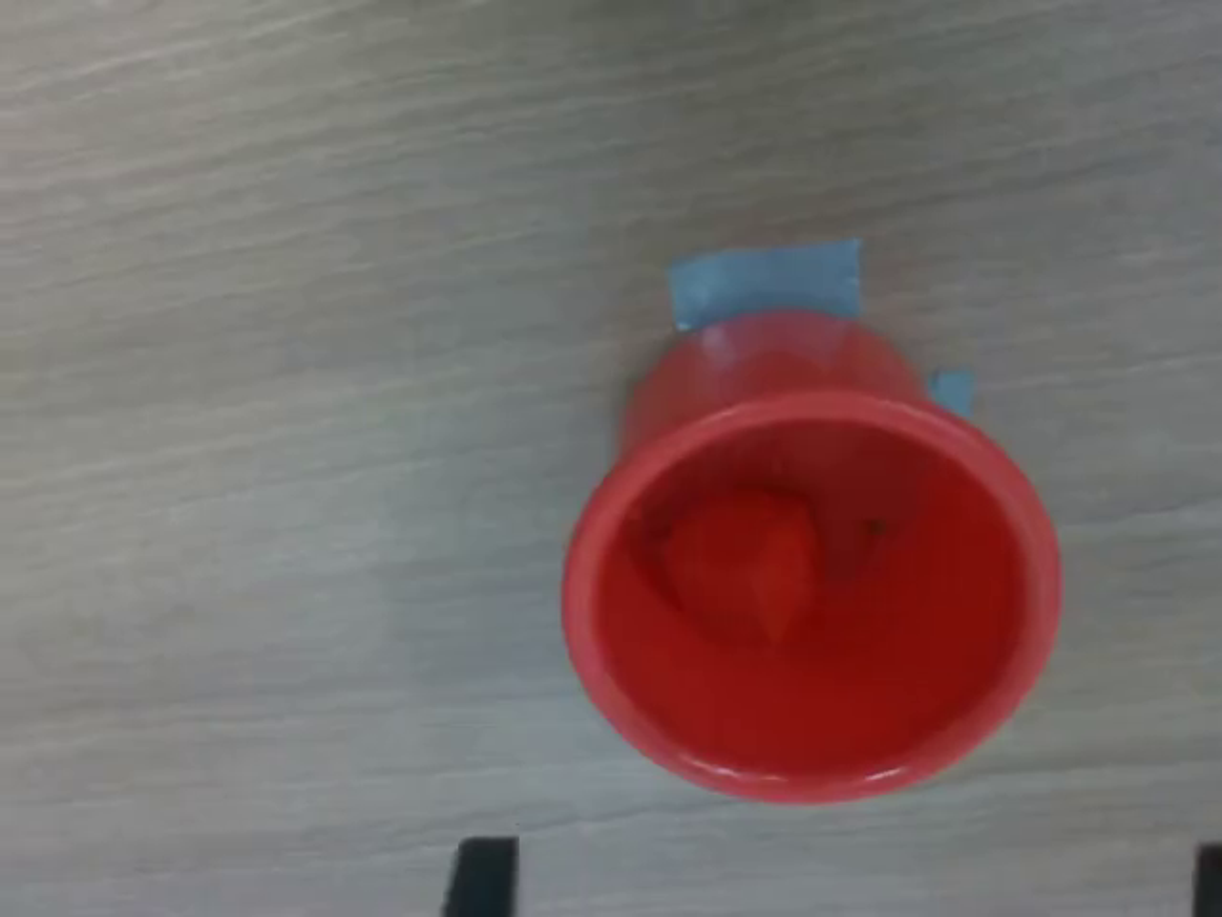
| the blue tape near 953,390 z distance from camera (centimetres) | 28.2 |
